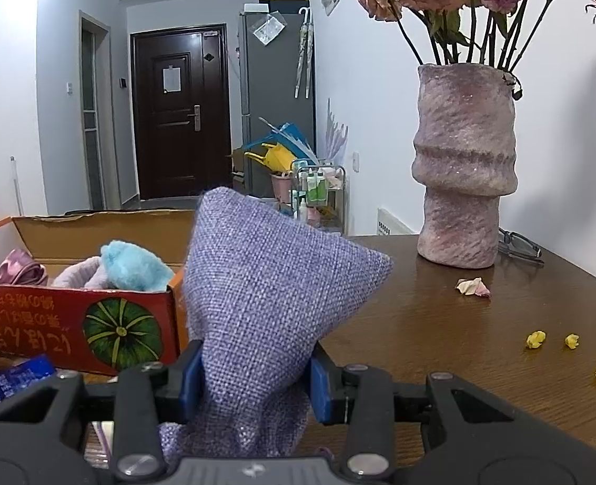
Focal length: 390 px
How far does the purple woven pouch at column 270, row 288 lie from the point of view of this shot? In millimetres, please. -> Roughly 128mm from the viewpoint.
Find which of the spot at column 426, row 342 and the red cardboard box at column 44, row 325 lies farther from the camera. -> The spot at column 426, row 342.
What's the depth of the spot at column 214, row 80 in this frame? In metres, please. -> About 4.230m from the camera.
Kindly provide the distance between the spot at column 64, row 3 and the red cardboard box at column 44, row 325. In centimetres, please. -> Around 336.3cm.
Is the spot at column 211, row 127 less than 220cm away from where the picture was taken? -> no
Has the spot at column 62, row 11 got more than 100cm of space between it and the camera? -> yes
